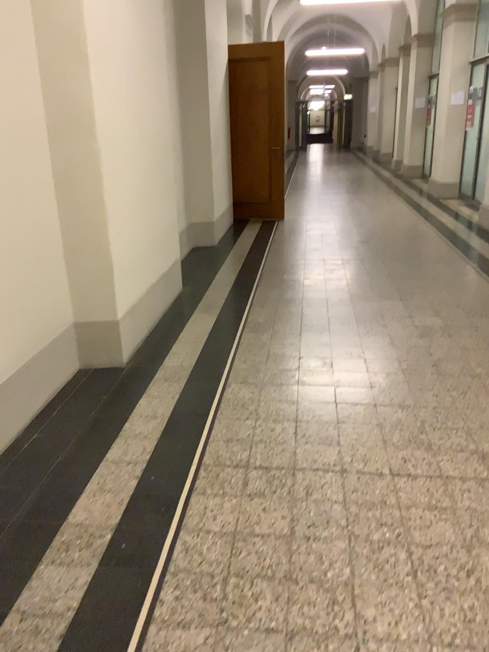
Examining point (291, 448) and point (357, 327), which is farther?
point (357, 327)

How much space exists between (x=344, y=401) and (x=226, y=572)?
133 centimetres

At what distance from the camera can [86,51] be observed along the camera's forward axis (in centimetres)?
285

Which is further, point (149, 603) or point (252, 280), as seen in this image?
point (252, 280)

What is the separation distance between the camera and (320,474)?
234cm

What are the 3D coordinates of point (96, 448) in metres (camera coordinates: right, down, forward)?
(-0.68, 0.56, 2.57)

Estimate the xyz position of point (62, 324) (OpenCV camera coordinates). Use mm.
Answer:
(-1027, -6, 3160)

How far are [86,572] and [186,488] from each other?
53 centimetres

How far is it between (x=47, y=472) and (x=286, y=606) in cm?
120

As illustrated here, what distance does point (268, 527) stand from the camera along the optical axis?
80.3 inches

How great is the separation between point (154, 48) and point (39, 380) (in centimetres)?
259

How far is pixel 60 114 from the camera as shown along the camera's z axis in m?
2.91

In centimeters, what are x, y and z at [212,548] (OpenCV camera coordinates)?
(-11, 77, 194)

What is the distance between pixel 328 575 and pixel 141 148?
9.42ft

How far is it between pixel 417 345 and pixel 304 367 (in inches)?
32.2

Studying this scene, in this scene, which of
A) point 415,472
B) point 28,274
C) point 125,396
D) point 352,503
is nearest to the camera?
point 352,503

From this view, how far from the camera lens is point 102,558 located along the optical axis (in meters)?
1.91

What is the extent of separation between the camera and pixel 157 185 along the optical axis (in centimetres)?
417

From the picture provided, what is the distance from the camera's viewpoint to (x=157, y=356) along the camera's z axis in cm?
356

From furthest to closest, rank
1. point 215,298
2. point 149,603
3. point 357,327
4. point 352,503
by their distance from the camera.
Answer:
1. point 215,298
2. point 357,327
3. point 352,503
4. point 149,603

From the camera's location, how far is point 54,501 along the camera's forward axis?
86.8 inches

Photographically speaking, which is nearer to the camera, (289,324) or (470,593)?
(470,593)

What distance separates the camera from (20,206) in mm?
2668
